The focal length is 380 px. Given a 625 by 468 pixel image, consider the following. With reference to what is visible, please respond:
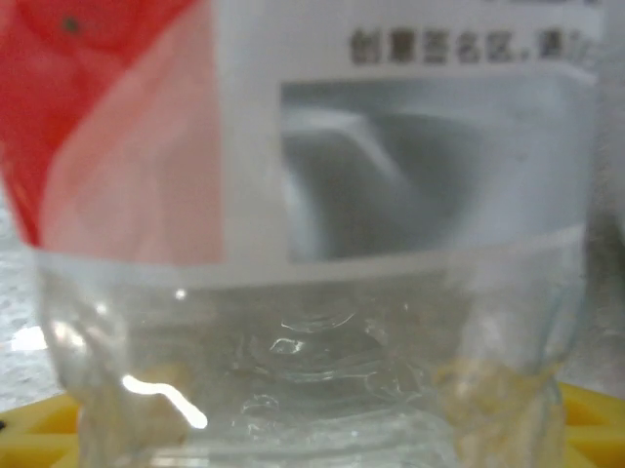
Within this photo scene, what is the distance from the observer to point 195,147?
0.281ft

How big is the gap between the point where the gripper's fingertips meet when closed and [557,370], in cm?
6.3

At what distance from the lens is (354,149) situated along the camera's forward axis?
8.7 cm

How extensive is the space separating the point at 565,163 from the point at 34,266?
0.413 feet

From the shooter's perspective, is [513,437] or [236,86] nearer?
[513,437]

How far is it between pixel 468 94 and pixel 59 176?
94 mm

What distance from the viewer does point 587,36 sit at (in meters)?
0.085

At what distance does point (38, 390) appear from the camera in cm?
9.0

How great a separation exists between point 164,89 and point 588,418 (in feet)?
0.336

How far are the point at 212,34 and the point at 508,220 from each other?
0.266 feet

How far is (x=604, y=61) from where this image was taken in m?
0.086

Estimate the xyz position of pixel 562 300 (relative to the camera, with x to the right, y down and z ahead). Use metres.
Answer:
(0.064, 0.017, 0.097)

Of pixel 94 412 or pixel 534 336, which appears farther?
pixel 534 336

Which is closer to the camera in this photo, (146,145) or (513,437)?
(513,437)

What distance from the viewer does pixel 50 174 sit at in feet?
0.273

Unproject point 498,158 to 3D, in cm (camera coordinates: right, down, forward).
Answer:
(4.4, -1.8, 9.0)

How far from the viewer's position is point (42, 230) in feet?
0.277

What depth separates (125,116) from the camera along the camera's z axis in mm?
84

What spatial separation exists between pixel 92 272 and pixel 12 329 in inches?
0.91

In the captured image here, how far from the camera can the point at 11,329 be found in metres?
0.087

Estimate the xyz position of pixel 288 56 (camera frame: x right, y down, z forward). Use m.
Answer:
(-0.005, -0.039, 0.083)

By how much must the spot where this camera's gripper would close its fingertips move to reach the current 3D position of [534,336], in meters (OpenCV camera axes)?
(0.055, -0.009, 0.003)

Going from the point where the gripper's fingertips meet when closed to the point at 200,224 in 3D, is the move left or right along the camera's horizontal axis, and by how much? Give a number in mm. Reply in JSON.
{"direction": "left", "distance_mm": 27}

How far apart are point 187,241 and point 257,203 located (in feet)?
0.062
